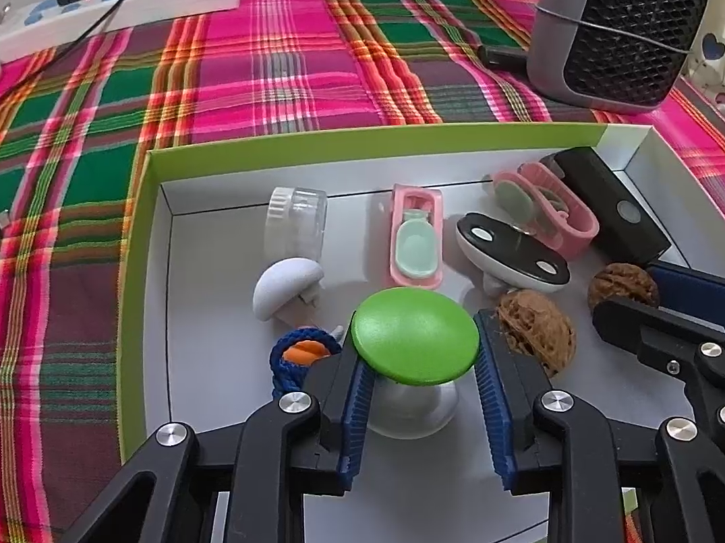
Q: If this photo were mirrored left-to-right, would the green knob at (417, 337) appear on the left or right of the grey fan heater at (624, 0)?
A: right
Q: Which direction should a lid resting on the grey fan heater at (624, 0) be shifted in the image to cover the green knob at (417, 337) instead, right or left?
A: left
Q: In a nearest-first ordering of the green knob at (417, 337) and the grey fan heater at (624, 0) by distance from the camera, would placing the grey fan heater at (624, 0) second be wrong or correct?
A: correct
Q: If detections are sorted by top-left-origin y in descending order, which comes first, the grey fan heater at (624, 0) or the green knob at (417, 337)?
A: the green knob
